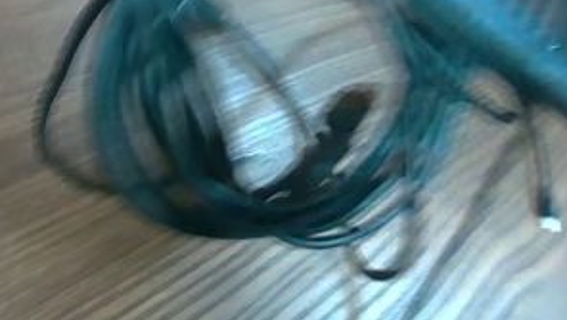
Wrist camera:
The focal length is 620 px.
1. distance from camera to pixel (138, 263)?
Estimated at 212 millimetres.
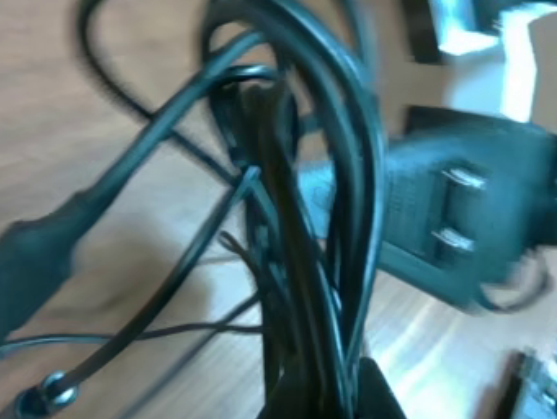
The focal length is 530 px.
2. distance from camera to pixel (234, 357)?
Estimated at 316 millimetres.
